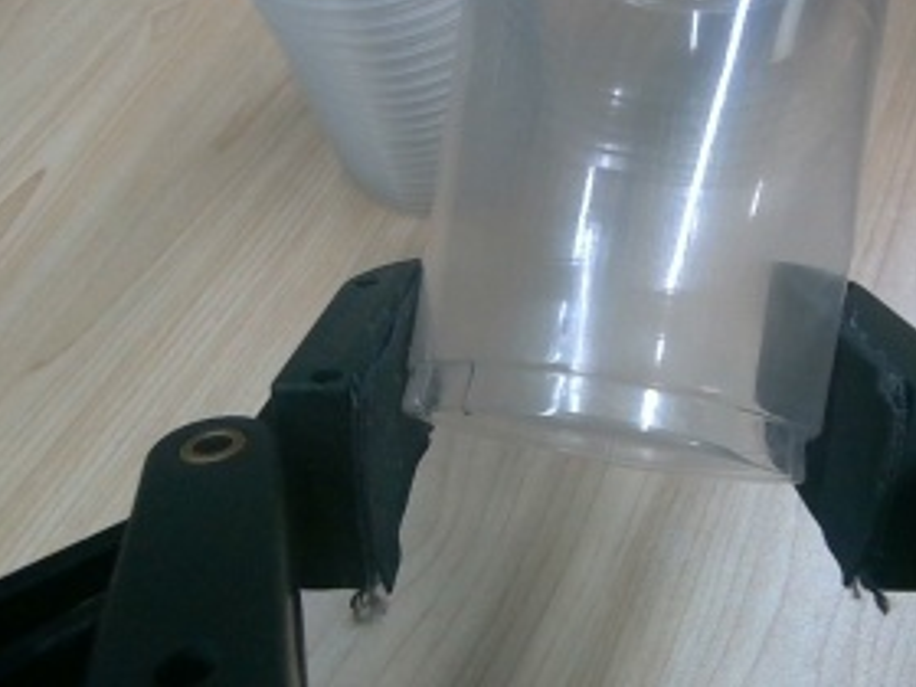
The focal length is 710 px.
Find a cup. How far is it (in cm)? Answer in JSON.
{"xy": [639, 253], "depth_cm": 7.4}
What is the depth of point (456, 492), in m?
0.19
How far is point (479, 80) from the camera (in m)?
0.08
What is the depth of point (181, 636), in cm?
4.8
